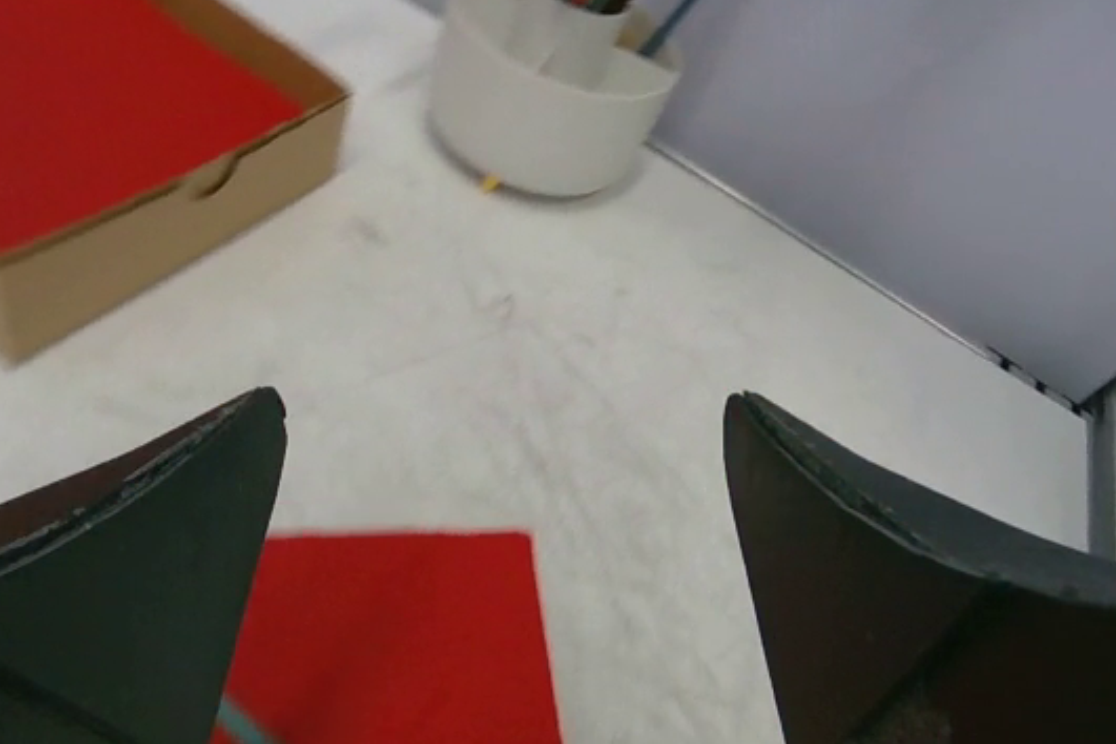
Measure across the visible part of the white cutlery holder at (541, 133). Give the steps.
Physical size ≈ 13.7 cm
Edge pixels: (439, 41), (650, 131)
Apparent size = √((650 − 439)² + (131 − 41)²) = 229 px
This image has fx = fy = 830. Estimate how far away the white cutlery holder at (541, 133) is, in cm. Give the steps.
Distance = focal length × physical size ÷ apparent size = 830 × 13.7 ÷ 229 = 49.7 cm
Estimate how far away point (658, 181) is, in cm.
59.6
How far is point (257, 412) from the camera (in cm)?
13.3
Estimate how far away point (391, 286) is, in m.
0.446
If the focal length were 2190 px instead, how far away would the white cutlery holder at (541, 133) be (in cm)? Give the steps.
Distance = focal length × physical size ÷ apparent size = 2190 × 13.7 ÷ 229 = 131.0 cm
